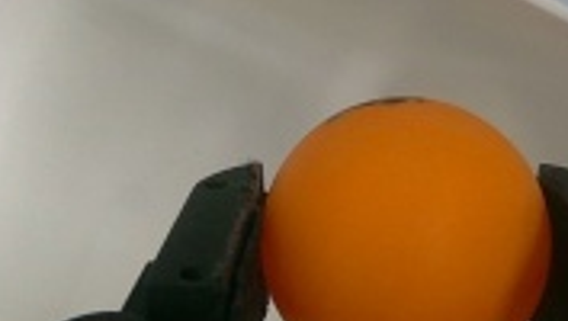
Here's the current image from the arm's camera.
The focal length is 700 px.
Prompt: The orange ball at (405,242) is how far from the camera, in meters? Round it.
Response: Roughly 0.08 meters.

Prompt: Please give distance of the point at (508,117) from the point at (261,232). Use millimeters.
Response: I get 183 millimeters.

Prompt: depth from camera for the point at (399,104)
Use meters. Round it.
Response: Roughly 0.09 meters.

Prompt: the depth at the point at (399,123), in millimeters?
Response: I'd estimate 86 millimeters.

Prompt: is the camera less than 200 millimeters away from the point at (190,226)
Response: yep

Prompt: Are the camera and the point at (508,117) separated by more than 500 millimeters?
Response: nope

